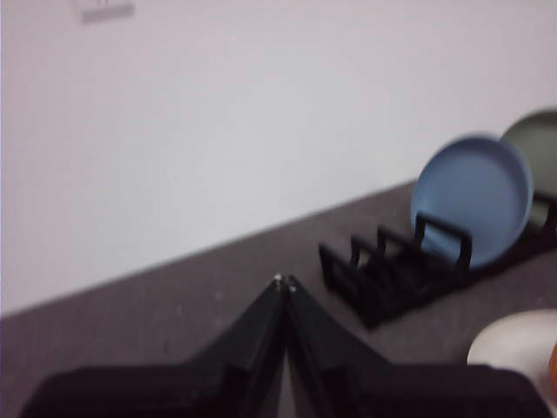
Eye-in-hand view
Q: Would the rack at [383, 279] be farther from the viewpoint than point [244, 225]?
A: No.
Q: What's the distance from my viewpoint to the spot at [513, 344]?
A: The depth is 428 mm.
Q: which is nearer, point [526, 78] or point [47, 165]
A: Point [47, 165].
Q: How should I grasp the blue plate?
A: Gently, by its exposed rim.
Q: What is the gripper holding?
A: The gripper doesn't appear to be holding anything.
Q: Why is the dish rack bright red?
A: The dish rack isn't red; it's black.
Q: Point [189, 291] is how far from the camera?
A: The camera is 691 mm from point [189, 291].
